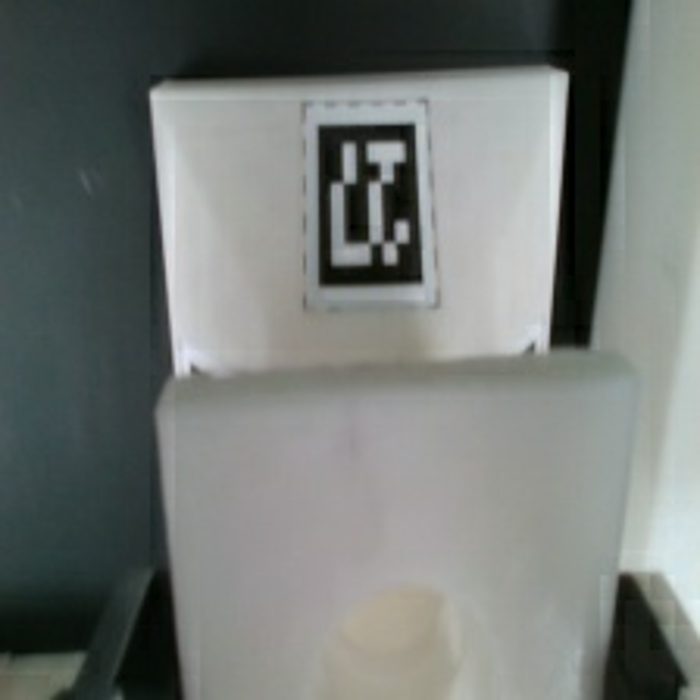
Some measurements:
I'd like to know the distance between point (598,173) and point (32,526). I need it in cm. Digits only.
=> 14.9
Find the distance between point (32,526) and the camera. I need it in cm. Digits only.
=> 12.5
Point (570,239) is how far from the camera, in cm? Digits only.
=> 12.1
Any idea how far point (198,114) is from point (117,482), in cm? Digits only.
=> 5.8
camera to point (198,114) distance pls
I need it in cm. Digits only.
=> 10.6
